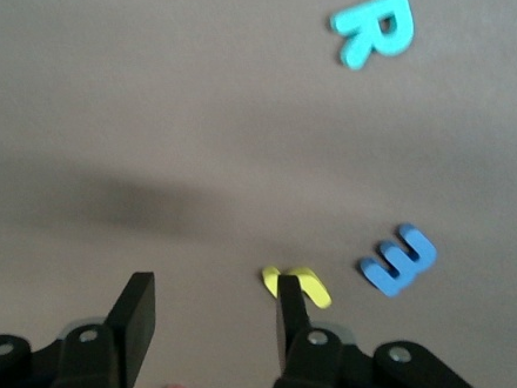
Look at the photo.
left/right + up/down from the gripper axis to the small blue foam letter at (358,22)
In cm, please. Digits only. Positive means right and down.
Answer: 6.1, -11.0
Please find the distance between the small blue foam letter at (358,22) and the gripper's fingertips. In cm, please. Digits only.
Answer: 13.5
